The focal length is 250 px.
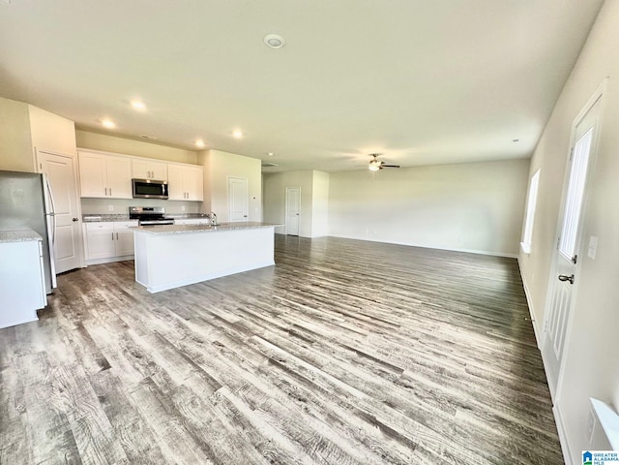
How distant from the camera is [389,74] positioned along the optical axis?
101 inches

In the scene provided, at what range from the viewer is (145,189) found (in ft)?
18.7

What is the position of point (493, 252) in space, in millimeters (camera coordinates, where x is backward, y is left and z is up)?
(-7098, -5142, -553)

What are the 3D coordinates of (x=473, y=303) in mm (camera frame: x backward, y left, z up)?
(-3590, -2314, -1003)

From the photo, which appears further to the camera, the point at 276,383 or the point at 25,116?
the point at 25,116

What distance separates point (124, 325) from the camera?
2.71 meters

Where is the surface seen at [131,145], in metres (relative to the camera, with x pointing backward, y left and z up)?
(-5.83, 4.09, 1.98)

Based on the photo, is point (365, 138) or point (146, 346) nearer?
point (146, 346)

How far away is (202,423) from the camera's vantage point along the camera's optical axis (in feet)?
5.11

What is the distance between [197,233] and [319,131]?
9.06ft

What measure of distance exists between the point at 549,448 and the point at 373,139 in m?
4.66

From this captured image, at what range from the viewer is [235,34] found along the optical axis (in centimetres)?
204

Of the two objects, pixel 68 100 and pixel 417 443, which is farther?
pixel 68 100

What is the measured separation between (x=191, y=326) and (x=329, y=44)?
3.02 meters

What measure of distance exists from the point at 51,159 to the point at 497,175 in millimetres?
9679

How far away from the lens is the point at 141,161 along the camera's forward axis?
5.66 meters

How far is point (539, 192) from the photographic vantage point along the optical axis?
12.5 feet

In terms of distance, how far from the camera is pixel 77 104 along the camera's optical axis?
362 centimetres

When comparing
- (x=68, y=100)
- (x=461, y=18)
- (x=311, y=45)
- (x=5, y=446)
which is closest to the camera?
(x=5, y=446)

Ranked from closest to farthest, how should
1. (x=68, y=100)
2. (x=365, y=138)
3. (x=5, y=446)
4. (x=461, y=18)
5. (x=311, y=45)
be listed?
(x=5, y=446) < (x=461, y=18) < (x=311, y=45) < (x=68, y=100) < (x=365, y=138)

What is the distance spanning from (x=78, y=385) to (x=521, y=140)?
702cm

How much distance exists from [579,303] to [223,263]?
4.45m

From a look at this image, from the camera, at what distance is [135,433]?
4.85 ft
